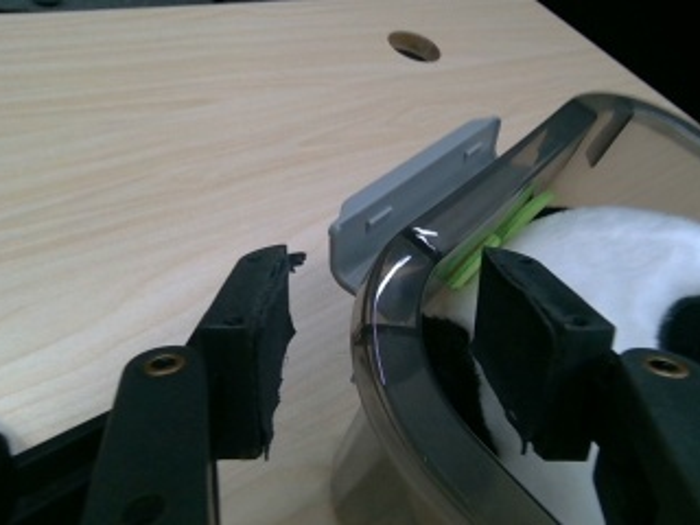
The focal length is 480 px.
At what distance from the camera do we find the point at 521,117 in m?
0.40

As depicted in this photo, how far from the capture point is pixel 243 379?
7.3 centimetres

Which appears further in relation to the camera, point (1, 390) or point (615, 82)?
point (615, 82)

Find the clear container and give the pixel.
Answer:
[397,329]

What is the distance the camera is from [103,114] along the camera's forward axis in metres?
0.28

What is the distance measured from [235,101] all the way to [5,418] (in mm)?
223

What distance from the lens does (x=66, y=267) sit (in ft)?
0.70

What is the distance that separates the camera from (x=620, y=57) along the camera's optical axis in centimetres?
62.0

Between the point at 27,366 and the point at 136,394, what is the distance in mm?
160

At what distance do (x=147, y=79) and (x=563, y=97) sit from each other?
0.36m

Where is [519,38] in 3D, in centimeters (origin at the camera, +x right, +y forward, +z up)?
(17.6, 49.1, 23.3)

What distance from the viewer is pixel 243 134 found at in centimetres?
29.7

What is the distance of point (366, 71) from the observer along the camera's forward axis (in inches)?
14.89

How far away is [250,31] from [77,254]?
9.34 inches

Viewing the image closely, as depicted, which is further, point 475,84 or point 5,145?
point 475,84

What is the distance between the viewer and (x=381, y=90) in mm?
367

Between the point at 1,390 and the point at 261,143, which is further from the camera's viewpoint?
the point at 261,143

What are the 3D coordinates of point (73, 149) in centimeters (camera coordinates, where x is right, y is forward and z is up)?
(-15.0, 25.5, 6.1)
